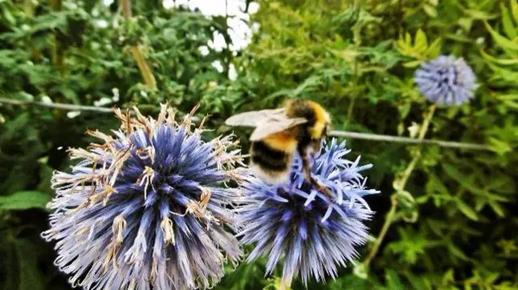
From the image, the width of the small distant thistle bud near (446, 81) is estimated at 1.4 inches.
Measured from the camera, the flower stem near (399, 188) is 20.7 inches away.
